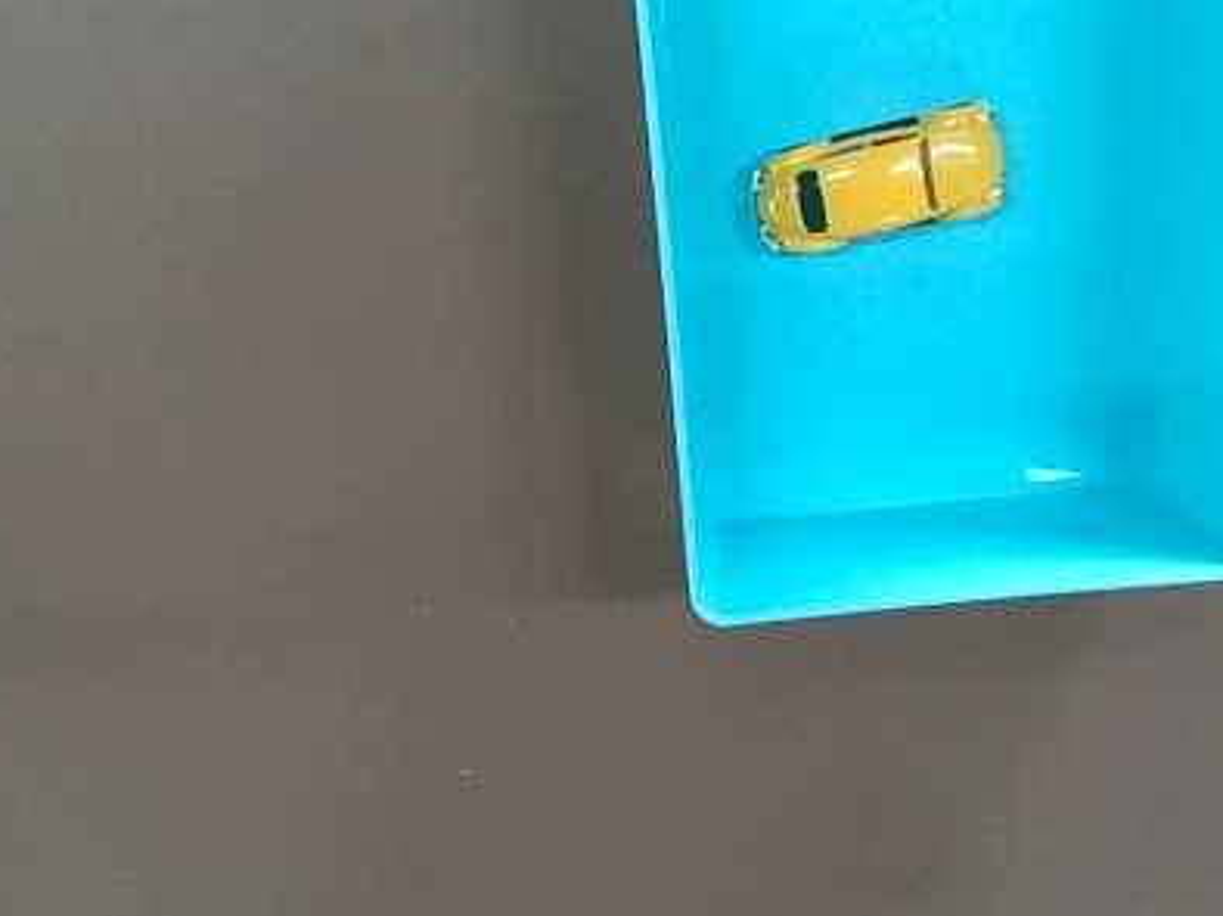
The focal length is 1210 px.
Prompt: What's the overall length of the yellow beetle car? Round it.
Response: 4 inches

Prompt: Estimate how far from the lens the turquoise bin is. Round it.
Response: 22 inches

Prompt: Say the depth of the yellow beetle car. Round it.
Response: 20 inches

